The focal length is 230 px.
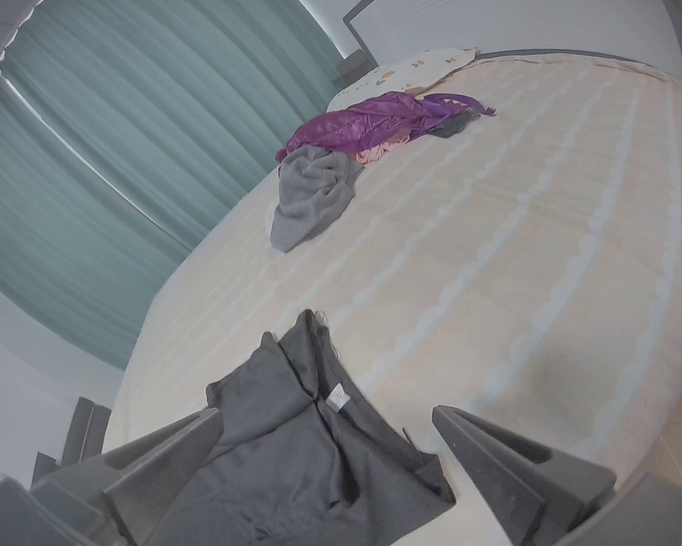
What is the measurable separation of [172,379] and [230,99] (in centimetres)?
160.5

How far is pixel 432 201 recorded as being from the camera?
29.1cm

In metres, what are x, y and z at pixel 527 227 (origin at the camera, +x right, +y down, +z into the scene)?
(0.182, -0.048, 0.192)

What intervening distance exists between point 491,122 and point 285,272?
45.5cm

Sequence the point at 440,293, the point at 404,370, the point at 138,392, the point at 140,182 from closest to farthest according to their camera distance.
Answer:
the point at 404,370 < the point at 440,293 < the point at 138,392 < the point at 140,182

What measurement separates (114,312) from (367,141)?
90.88 inches

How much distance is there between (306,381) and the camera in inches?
8.33

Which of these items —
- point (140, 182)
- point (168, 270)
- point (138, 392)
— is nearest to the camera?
point (138, 392)

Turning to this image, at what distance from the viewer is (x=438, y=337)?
0.596 ft

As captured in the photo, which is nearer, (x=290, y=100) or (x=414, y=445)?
(x=414, y=445)

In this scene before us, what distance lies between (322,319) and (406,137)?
41.5cm

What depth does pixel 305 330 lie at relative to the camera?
254 mm

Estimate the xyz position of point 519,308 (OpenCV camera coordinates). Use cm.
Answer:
(14.1, 2.4, 15.6)

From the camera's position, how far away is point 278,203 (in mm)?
467

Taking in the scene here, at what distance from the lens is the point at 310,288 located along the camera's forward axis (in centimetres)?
31.9

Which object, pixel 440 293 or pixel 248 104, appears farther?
pixel 248 104

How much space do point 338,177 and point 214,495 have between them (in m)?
0.51

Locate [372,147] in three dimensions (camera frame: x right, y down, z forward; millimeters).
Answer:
(71, -272, 472)

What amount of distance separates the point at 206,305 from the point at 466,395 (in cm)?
58.1

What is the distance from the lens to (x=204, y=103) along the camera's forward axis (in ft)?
3.74

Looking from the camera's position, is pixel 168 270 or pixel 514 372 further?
pixel 168 270

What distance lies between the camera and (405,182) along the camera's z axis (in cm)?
35.5

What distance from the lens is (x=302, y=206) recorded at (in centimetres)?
38.6
